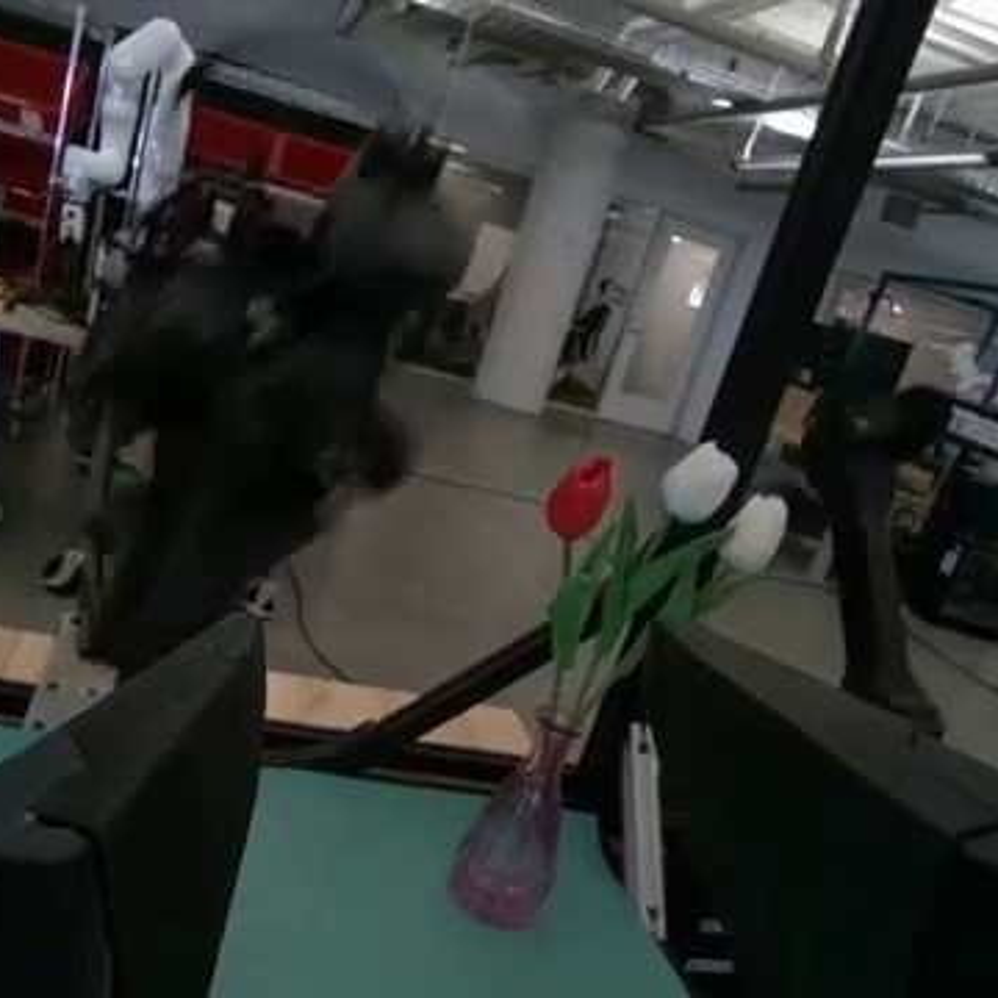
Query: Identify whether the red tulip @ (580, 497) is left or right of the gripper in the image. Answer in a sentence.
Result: Compared with the jaws, the red tulip @ (580, 497) is off to the right.
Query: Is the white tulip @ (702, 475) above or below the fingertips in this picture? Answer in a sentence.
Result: In the picture, the white tulip @ (702, 475) is above the fingertips.
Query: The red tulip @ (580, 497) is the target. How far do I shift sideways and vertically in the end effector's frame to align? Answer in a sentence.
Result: Aligning the claw with the red tulip @ (580, 497) in gripper coordinates takes 9.4 centimeters right and 10.6 centimeters down.
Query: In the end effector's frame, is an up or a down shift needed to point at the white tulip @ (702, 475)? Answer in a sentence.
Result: For pointing at the white tulip @ (702, 475), the required vertical shift in the tool frame is down.
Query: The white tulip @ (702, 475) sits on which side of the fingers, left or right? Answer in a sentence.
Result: With the gripper as reference, the white tulip @ (702, 475) sits to the right.
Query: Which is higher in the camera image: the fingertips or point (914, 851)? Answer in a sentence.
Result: In the camera image, the fingertips appear higher than point (914, 851).
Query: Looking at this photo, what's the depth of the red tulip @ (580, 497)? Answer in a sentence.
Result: The range from the camera to the red tulip @ (580, 497) is 48.7 centimeters.
